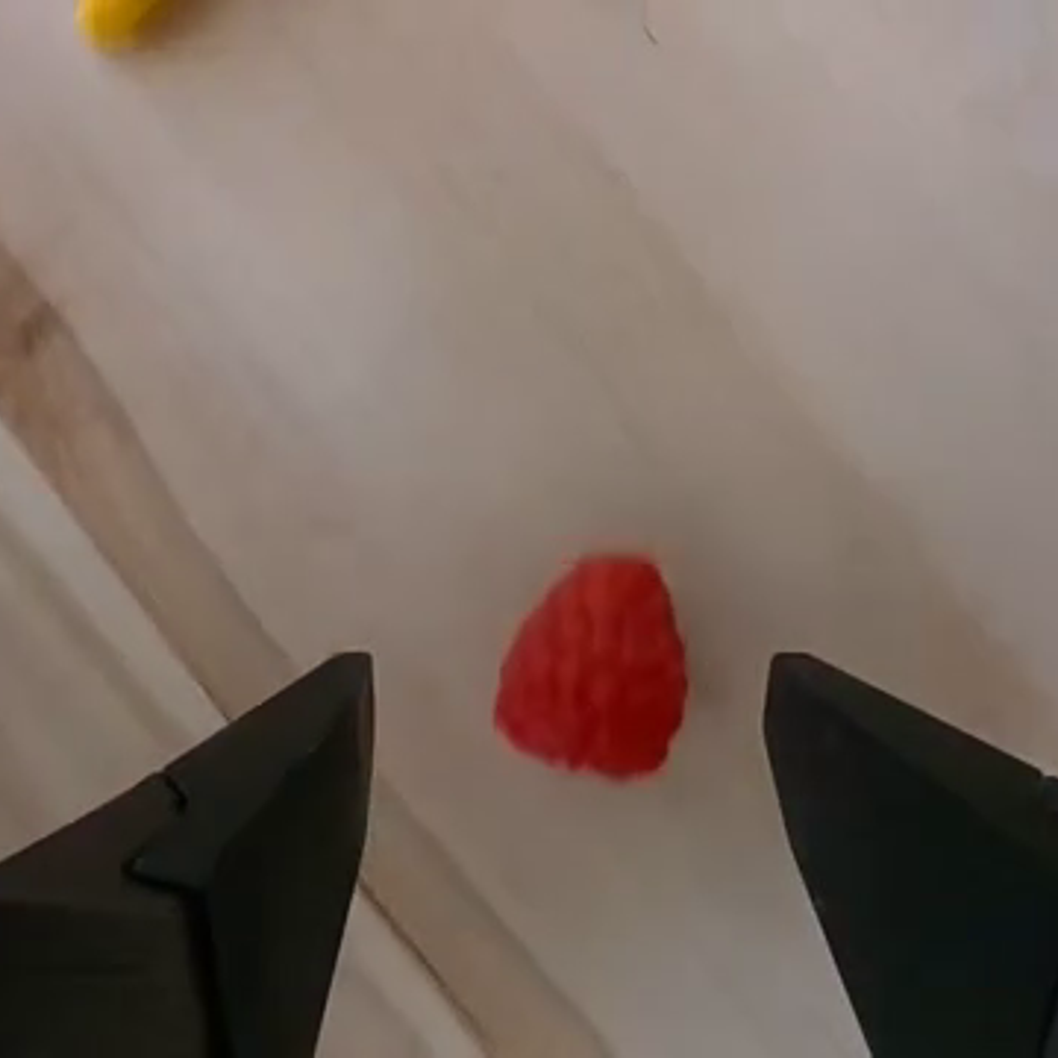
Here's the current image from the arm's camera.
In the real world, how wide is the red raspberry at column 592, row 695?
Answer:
Roughly 2.2 centimeters
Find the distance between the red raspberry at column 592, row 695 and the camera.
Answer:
Roughly 11.7 centimeters
